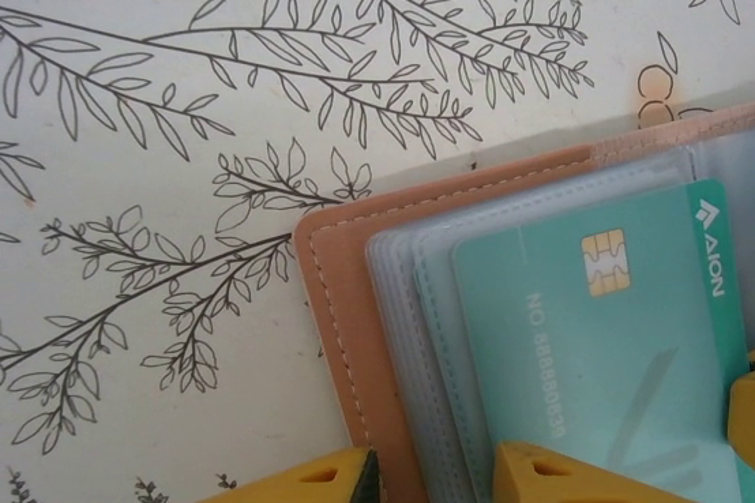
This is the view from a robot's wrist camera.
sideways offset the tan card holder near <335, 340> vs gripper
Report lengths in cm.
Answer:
1.8 cm left.
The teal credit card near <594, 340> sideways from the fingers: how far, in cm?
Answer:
About 2.9 cm right, I think.
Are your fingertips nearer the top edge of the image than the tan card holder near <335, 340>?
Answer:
No.
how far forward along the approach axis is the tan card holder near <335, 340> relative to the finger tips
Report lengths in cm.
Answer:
1.2 cm more.
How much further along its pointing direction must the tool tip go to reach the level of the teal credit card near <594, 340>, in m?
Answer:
0.014 m from the fingertips.
